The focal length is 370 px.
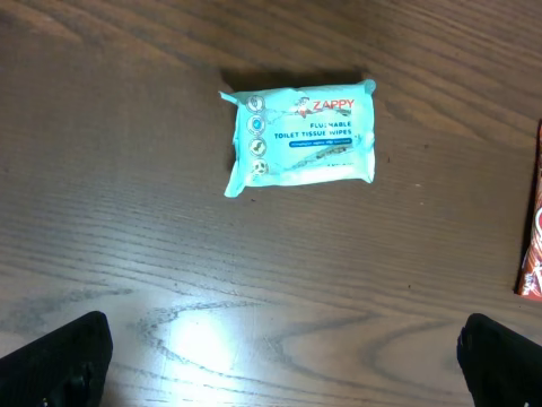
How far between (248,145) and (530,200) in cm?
29.5

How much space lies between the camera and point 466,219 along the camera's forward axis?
34.9 centimetres

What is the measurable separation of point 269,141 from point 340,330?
0.193 metres

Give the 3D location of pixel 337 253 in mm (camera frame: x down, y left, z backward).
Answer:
(45, -60, -330)

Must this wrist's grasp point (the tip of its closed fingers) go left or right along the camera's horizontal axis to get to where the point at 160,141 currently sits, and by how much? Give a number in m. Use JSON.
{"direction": "left", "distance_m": 0.087}

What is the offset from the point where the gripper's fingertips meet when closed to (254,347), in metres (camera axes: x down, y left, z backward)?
(0.096, 0.017, -0.236)

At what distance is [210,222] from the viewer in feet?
0.998

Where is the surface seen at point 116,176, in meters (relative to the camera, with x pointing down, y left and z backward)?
(-0.020, 0.118, -0.285)

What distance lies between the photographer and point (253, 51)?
287 mm

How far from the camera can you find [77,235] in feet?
0.942

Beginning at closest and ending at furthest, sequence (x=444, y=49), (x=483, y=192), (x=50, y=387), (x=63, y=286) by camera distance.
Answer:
(x=50, y=387), (x=63, y=286), (x=444, y=49), (x=483, y=192)

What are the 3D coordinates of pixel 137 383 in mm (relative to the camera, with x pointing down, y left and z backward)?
(155, 115, -317)

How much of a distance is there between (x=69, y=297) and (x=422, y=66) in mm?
352

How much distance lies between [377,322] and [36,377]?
325mm

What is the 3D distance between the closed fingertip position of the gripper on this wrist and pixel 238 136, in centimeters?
19.4

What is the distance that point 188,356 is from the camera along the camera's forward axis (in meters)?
0.321

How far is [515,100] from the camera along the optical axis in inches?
13.25

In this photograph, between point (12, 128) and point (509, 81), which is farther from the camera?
point (509, 81)

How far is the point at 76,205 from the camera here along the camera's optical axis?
283 millimetres

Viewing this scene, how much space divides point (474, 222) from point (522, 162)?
75 mm

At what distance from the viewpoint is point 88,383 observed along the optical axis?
9.2 centimetres

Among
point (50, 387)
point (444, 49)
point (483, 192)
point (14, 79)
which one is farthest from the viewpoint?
point (483, 192)

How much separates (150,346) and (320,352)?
0.502 feet

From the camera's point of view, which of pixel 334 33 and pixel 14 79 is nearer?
pixel 14 79

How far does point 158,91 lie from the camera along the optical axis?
28.0 centimetres

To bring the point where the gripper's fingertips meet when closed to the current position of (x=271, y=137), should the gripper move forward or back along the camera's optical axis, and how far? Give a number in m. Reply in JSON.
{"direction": "forward", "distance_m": 0.174}
